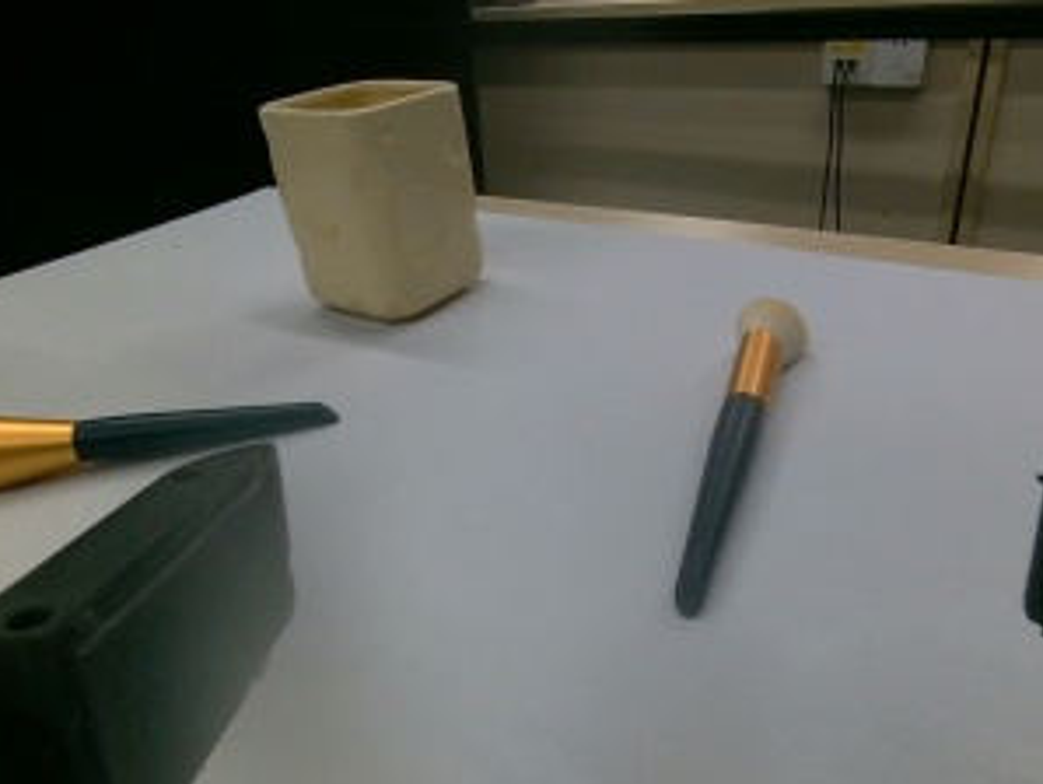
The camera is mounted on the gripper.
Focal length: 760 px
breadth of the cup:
0.10 metres
